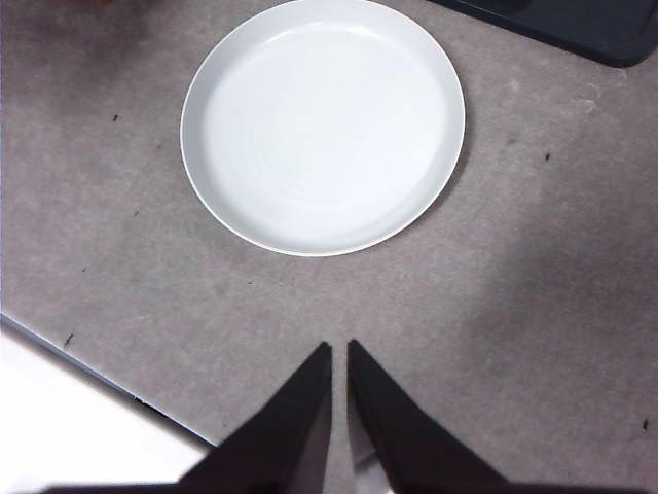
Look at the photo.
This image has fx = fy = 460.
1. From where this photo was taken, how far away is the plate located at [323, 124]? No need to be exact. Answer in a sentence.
The distance from the camera to the plate located at [323, 124] is 32cm.
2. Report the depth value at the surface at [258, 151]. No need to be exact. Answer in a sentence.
From where the picture was taken, the surface at [258, 151] is about 32cm away.
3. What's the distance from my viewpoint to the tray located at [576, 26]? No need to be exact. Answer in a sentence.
Along the camera's viewing axis, the tray located at [576, 26] is 32cm out.
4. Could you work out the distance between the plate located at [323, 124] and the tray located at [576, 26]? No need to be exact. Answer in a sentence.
The Euclidean distance from the plate located at [323, 124] to the tray located at [576, 26] measures 18cm.
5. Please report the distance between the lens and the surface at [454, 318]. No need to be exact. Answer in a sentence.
The camera sees the surface at [454, 318] at a depth of 28cm.
